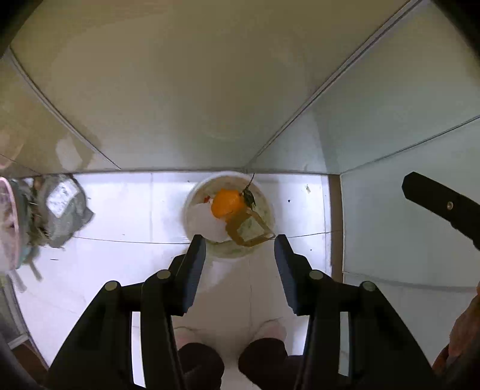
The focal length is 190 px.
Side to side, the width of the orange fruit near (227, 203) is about 0.07m.
